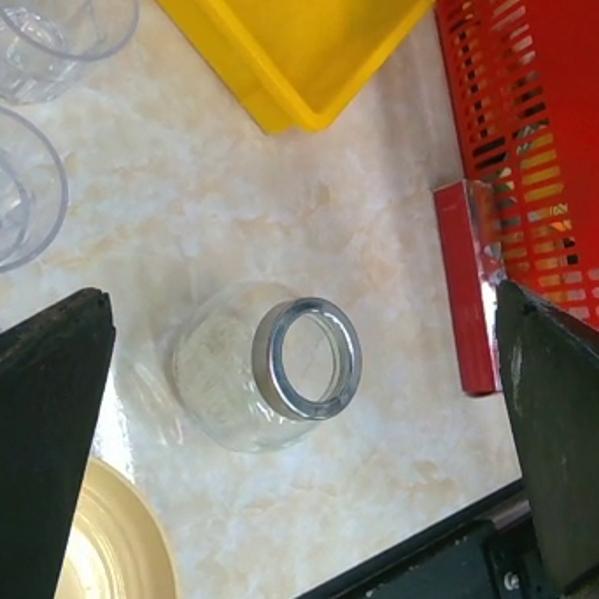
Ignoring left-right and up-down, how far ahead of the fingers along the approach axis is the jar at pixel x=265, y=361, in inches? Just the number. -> 3.7
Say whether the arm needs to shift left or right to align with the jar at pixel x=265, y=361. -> left
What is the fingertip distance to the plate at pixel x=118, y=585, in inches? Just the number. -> 12.5
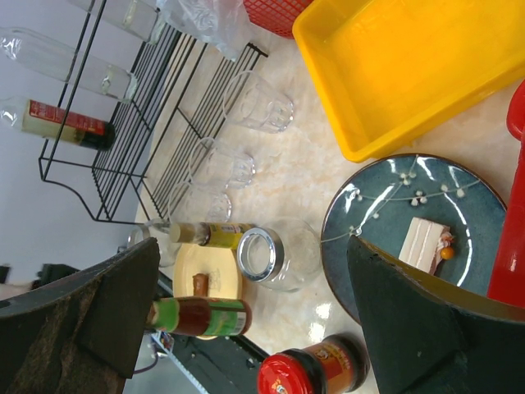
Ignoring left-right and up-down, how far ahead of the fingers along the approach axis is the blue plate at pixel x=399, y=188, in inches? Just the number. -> 6.9
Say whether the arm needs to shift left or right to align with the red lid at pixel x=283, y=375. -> right
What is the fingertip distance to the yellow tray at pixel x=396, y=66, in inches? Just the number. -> 14.8
